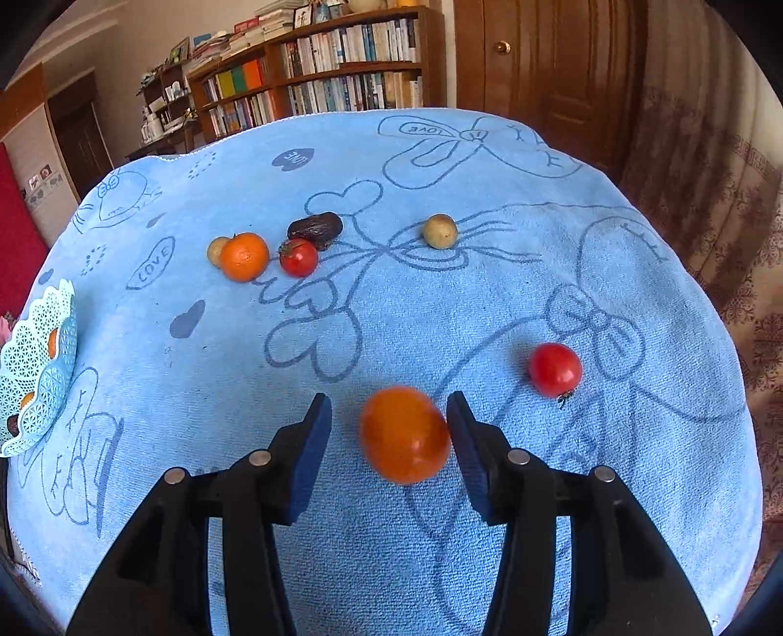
To grasp the blurred orange at [404, 434], what opening width is needed (metres)? Tell me briefly.
Answer:
0.034 metres, roughly.
Which is farther away in this picture, the blue towel at [441, 318] or the blurred orange at [404, 434]? Tell me briefly.
Answer:
The blue towel.
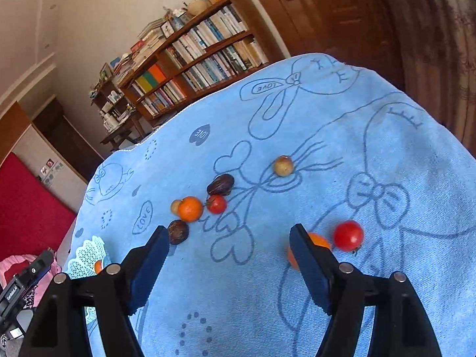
To grasp the lone tan fruit at [283, 166], what opening width is needed (metres)? Tell me briefly.
Answer:
0.028 metres, roughly.
Which is farther away in this picture, the lone tan fruit at [283, 166] or the tan round fruit at [175, 206]? Tell me briefly.
Answer:
The tan round fruit.
